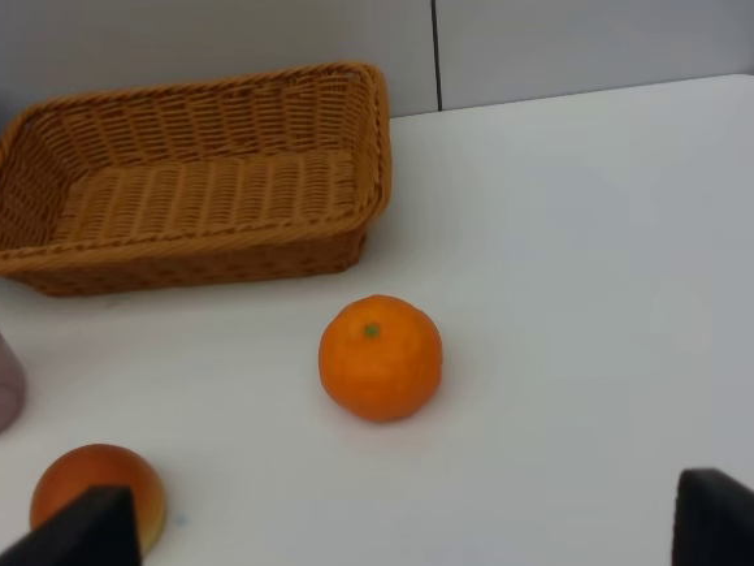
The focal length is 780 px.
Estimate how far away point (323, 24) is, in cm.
61.3
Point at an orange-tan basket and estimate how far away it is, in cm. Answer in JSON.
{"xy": [186, 254], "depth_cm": 49.4}
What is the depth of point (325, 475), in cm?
43.7
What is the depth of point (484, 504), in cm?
41.2
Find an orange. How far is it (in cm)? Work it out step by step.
Pixel: (380, 358)
Edges: (380, 296), (380, 422)
Apparent size = 422 - 296 = 126 px
True size ≈ 7.2 cm
Distance = focal length * true size / apparent size = 780 * 7.2 / 126 = 44.6 cm
